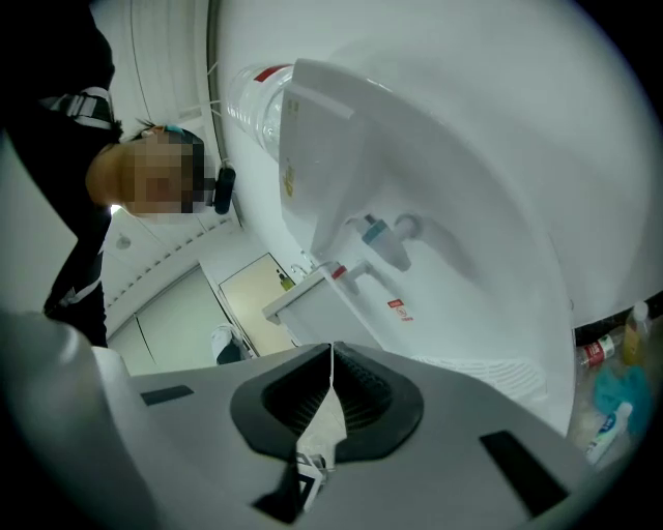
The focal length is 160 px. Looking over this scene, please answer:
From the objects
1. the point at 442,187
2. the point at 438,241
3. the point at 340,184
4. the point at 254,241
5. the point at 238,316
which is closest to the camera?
the point at 442,187

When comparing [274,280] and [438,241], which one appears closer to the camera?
[438,241]

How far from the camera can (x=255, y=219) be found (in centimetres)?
196.1

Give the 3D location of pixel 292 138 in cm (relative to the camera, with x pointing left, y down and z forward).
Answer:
(4.8, -15.2, 15.7)

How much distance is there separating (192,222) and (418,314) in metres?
3.104

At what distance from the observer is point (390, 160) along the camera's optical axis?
0.115 metres

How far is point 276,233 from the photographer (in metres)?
1.616

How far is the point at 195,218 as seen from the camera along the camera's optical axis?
2.011 m

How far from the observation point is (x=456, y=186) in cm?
8.9

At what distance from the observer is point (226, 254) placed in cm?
227.0

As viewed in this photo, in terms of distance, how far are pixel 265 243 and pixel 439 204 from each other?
2.392m

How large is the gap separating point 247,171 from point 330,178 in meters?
1.660

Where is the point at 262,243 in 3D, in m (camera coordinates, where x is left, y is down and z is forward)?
(1.128, -0.313, 2.394)

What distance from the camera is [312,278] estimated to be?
77.2 cm

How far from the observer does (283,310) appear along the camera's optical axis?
0.685 m

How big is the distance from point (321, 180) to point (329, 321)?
67.3cm

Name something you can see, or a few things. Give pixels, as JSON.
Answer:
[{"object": "taps", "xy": [387, 229]}]

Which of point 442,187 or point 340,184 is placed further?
point 340,184
